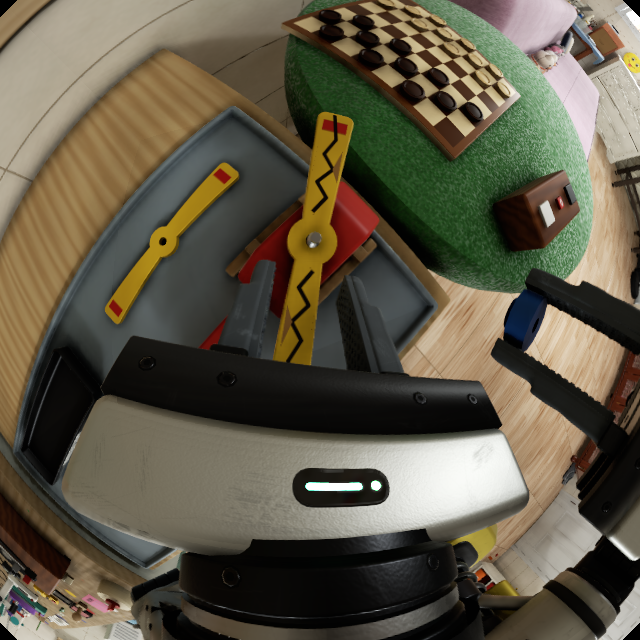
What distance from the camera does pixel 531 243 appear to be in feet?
0.792

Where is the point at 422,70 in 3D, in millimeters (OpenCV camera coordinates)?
(138, -337, 226)

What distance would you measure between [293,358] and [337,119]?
176mm

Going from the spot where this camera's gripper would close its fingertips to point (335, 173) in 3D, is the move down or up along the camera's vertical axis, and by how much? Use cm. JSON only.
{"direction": "up", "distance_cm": 7.8}

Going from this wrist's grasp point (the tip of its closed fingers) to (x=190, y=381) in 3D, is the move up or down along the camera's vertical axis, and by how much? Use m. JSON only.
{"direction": "down", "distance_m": 0.035}

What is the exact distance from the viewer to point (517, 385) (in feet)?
4.118

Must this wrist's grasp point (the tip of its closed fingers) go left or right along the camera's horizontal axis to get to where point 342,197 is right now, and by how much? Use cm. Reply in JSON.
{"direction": "right", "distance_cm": 2.5}

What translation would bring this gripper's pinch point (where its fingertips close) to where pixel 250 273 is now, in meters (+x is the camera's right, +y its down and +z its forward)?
(-0.045, -0.014, 0.042)

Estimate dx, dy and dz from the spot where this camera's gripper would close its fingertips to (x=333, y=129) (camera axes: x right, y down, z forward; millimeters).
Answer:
(17, -116, 6)

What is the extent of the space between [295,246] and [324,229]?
22mm

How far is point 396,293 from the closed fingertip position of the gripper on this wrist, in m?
0.163

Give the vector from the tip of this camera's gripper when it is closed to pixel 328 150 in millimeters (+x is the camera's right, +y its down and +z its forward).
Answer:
(13, -96, 7)

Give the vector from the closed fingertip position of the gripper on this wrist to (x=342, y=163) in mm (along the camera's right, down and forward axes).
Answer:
(23, -87, 10)

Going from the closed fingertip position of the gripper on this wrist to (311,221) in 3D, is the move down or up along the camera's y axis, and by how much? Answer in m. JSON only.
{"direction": "up", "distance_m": 0.042}

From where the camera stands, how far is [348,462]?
0.048m

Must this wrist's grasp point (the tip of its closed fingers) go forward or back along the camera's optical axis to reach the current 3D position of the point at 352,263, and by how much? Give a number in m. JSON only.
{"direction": "forward", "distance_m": 0.113}

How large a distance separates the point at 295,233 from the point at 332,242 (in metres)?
0.025

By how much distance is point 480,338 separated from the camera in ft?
3.800

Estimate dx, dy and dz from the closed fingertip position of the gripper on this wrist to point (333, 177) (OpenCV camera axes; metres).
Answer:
(0.016, -0.075, 0.011)

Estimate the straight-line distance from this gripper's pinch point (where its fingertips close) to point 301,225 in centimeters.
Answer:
4.1
